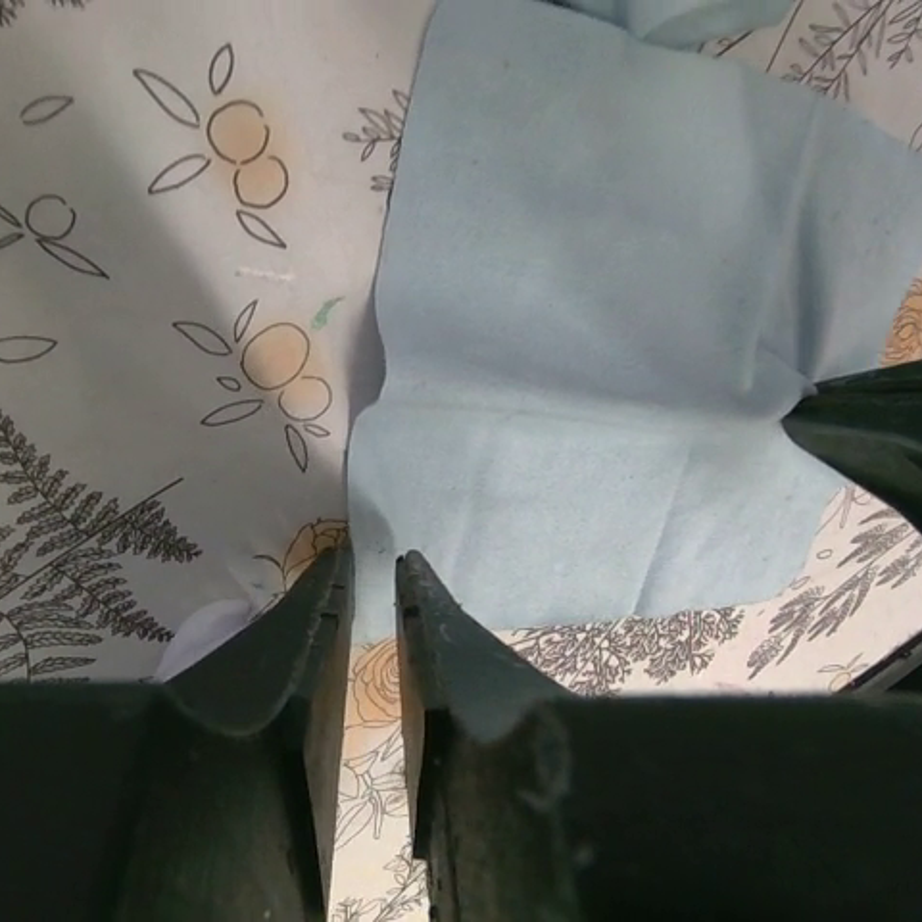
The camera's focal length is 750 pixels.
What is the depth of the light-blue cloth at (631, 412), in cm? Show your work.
Actual size ≈ 12.4 cm
Opposite edges: (591, 619), (700, 57)
Size in the image = sqrt((700 - 591)^2 + (619 - 57)^2) = 572 px
Depth = focal length * actual size / size in the image = 750 * 12.4 / 572 = 16.3 cm
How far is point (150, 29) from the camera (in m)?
0.107
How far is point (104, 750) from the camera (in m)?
0.032
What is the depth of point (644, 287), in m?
0.154
